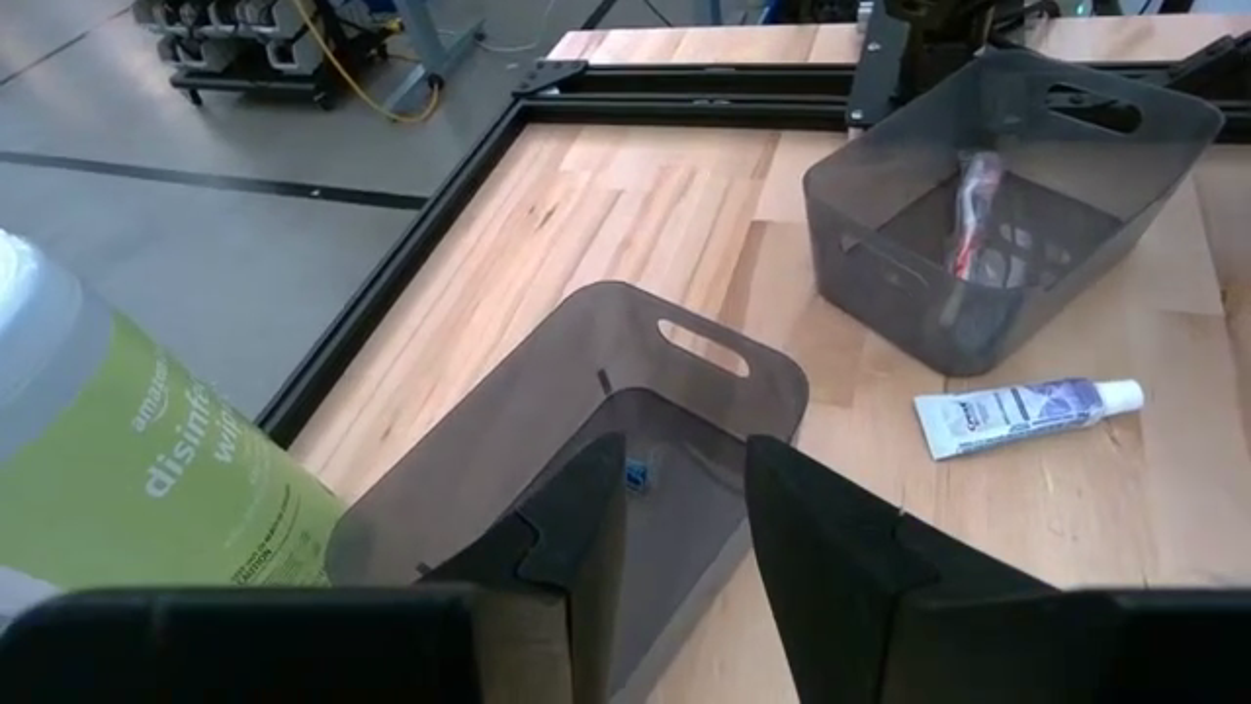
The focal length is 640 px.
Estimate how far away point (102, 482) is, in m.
0.21
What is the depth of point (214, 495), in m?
0.25
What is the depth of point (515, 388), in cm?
32.6
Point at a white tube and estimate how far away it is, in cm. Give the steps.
Pixel: (974, 421)
Opposite edges: (1027, 385), (1033, 436)
Apparent span = sqrt((1033 - 1027)^2 + (436 - 385)^2) = 51 px
Real span: about 2.6 cm
Distance from the camera = focal length * real span / apparent span = 640 * 2.6 / 51 = 32.6 cm
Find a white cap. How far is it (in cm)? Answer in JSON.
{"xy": [1122, 394], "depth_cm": 31.0}
